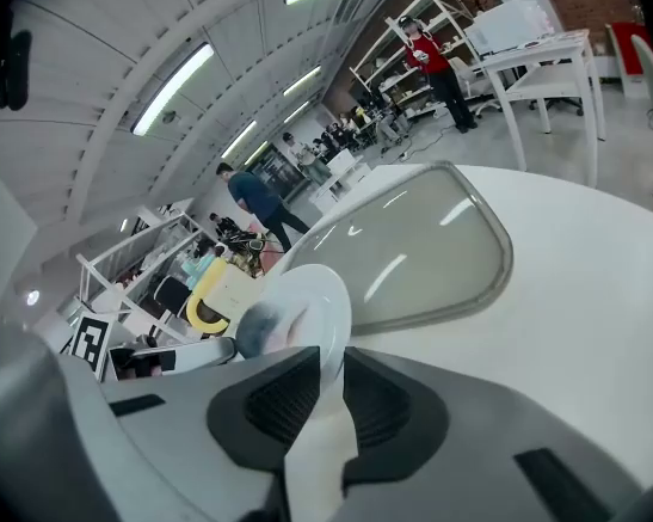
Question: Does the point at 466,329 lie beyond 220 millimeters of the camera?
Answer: Nope.

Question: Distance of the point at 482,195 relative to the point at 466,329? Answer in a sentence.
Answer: The segment joining the point at 466,329 and the point at 482,195 has a length of 139 millimeters.

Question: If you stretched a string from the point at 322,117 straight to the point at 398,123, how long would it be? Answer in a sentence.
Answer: The segment joining the point at 322,117 and the point at 398,123 has a length of 2659 millimeters.

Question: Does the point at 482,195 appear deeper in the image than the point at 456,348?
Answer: Yep.

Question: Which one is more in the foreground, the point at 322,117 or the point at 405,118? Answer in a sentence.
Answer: Comparing the point at 322,117 with the point at 405,118, the nearer to the camera is the point at 405,118.

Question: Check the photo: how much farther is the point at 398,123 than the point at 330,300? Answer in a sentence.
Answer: The point at 398,123 sits deeper in the scene than the point at 330,300, by 3007 millimeters.

